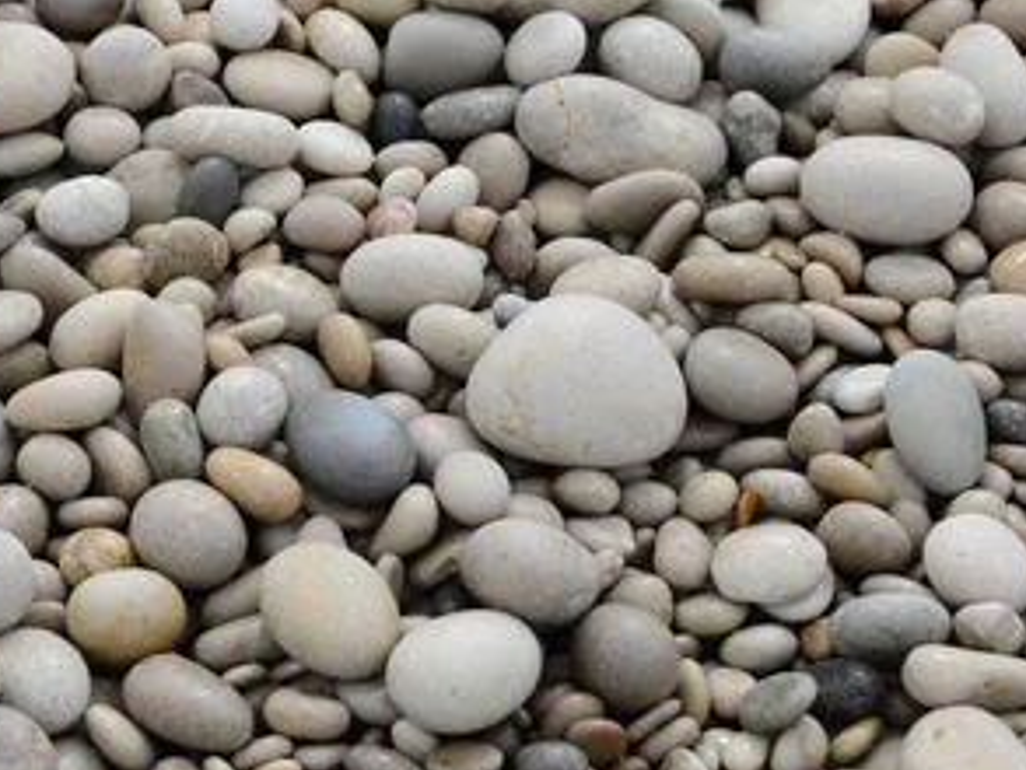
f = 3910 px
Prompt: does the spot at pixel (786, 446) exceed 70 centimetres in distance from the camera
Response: Yes

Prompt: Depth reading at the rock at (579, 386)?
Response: Approx. 113.6 centimetres

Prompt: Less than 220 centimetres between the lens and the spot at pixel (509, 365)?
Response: Yes

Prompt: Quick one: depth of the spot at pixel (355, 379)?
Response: Approx. 116.5 centimetres

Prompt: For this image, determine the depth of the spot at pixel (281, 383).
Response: Approx. 116.0 centimetres

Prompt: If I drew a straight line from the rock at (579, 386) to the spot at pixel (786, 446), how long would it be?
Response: Approx. 6.7 centimetres

